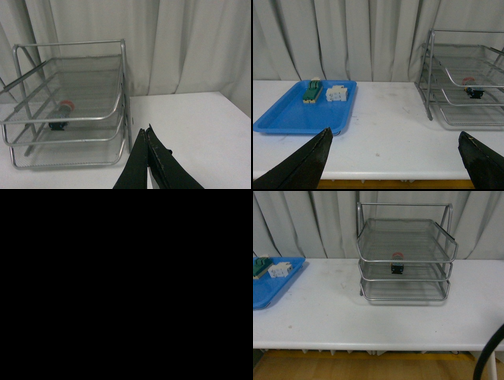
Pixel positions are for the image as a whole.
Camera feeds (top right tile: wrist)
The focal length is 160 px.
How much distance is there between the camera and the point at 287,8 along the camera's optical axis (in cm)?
57.8

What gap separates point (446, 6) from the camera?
0.578m

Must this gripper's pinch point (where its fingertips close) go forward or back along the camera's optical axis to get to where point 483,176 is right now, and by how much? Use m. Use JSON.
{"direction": "back", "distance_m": 0.024}

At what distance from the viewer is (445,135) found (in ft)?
1.547

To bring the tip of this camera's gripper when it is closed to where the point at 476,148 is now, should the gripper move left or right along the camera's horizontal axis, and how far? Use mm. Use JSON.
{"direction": "right", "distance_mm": 43}

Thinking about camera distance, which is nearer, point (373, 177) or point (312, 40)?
point (373, 177)

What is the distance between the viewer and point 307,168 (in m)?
0.073

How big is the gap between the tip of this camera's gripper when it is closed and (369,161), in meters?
0.319

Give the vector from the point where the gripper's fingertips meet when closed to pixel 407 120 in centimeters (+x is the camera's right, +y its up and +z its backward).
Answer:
(8.8, -6.0, -42.4)

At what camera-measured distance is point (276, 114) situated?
52.7 cm

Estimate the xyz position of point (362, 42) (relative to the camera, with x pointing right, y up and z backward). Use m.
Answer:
(-0.065, 0.224, -0.645)

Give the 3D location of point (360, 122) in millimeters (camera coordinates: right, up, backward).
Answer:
(-60, -82, -517)

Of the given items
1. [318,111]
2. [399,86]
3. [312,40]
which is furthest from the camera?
[399,86]

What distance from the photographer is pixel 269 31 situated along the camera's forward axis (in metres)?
0.619

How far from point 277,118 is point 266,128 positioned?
0.288ft

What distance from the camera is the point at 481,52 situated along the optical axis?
677mm

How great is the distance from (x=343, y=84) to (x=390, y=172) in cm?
44.9

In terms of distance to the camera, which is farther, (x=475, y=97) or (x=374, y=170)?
(x=475, y=97)

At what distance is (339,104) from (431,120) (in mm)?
339

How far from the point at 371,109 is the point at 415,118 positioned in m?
0.158

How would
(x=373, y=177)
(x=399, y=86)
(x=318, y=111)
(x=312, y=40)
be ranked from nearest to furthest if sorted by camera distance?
1. (x=373, y=177)
2. (x=318, y=111)
3. (x=312, y=40)
4. (x=399, y=86)

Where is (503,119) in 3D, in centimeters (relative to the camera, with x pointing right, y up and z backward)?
(42.5, -7.5, -52.5)

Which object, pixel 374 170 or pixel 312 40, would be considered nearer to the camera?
pixel 374 170

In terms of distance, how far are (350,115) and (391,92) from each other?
0.224 metres

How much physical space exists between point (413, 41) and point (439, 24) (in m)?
0.113

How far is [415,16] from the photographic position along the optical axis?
23.28 inches

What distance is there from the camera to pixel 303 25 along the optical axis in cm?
61.4
